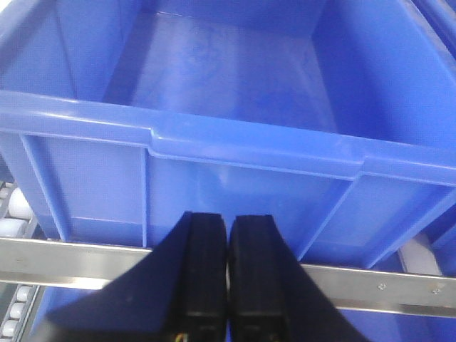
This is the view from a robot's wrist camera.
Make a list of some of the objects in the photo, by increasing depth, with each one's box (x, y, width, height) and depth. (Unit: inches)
- metal roller conveyor rail: [0, 238, 456, 79]; 12.7 in
- blue plastic bin: [414, 0, 42, 276]; 14.7 in
- blue plastic bin: [0, 0, 456, 267]; 19.3 in

